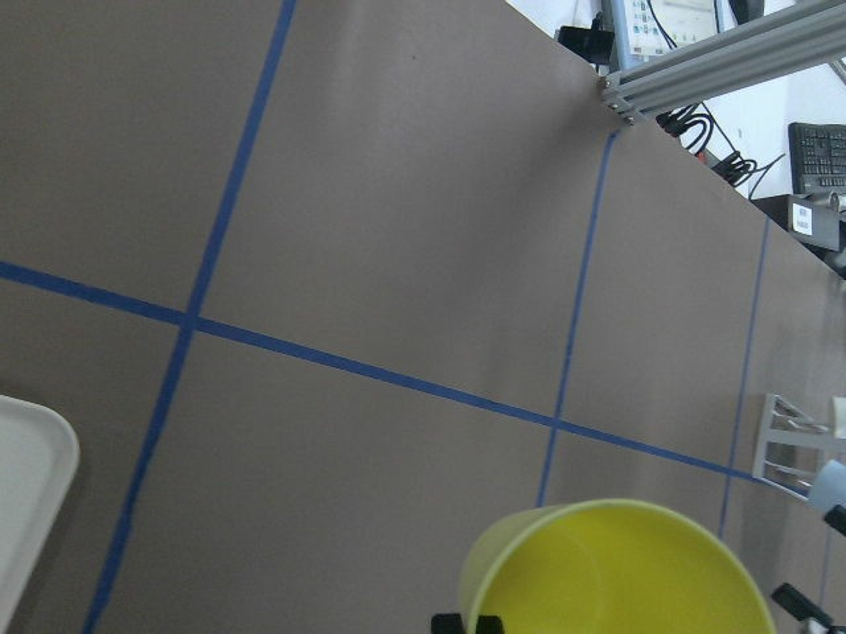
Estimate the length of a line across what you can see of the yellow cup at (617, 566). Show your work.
Physical span ≈ 9.4 cm
Opposite edges: (464, 566), (742, 566)
Apparent span = 742 - 464 = 278 px
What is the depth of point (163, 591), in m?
0.421
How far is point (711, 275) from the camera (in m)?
0.860
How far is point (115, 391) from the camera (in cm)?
40.4
